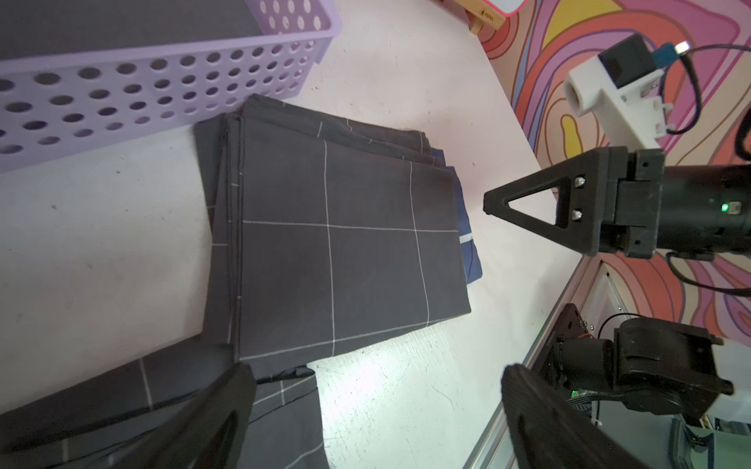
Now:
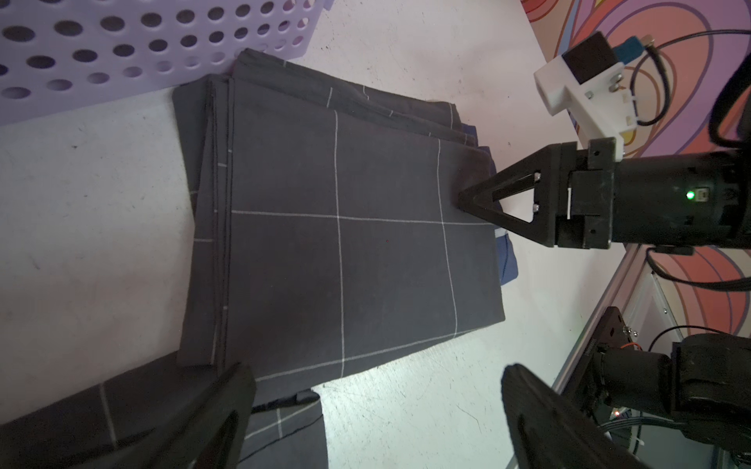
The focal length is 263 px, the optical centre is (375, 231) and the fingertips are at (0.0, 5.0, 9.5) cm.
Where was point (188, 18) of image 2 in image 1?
[214, 76]
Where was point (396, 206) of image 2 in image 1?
[376, 217]
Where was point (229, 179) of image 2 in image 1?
[240, 196]
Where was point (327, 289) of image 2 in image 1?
[320, 283]
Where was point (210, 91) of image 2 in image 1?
[225, 127]
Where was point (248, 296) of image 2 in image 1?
[257, 288]
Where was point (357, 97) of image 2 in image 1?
[342, 129]
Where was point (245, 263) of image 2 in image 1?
[253, 262]
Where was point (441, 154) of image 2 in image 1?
[413, 174]
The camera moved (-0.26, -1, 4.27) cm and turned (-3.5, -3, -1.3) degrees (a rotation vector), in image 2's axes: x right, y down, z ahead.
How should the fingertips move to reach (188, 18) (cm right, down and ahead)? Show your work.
Match in image 1: (214, 76)
Lens distortion: small
Without the rotation = (214, 76) rotated by (3.5, 3, 1.3) degrees = (230, 55)
Disparity in x = 230 - 188 = 42 px
Pixels from centre = 230 - 375 = -145 px
Depth = (focal length × move right - pixels from centre × move ahead) / disparity = (263 × (-0.26) - (-145) × 4.27) / 42 = (-68.38 - (-619.15)) / 42 = 550.77 / 42 = 13.1 cm
Right of the camera ≈ -9.4 cm
Down from the camera ≈ -10.0 cm
From the fingertips = (right, down, depth) - fingertips = (-9.4, -10.0, 13.1) - (0.0, 5.0, 9.5) = (-9.4, -15.0, 3.6) cm
Between the fingers? no
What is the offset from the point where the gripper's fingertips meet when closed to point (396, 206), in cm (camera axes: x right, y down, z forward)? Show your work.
Match in image 1: (376, 217)
Lens distortion: small
Without the rotation = (376, 217) rotated by (3.5, 3, 1.3) degrees = (390, 201)
Disparity in x = 390 - 396 = -6 px, too small to triangulate
Depth ≈ 20.9 cm
Right of the camera ≈ 1.7 cm
Down from the camera ≈ -1.8 cm
From the fingertips = (right, down, depth) - fingertips = (1.7, -1.8, 20.9) - (0.0, 5.0, 9.5) = (1.7, -6.8, 11.4) cm
Between the fingers? no
